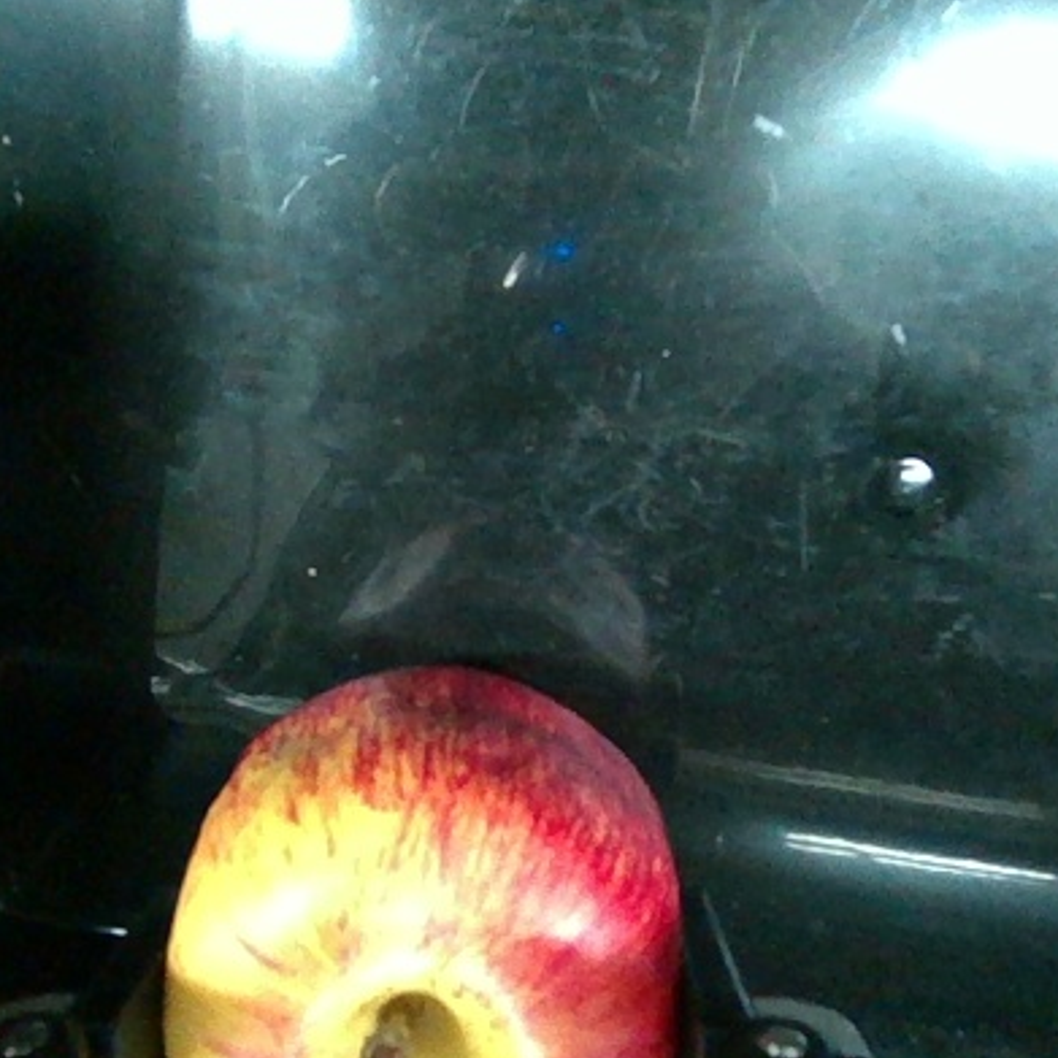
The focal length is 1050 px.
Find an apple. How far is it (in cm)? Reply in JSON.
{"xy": [426, 948], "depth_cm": 12.0}
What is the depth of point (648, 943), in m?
0.129
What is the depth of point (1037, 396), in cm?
15.3
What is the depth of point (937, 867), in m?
0.179
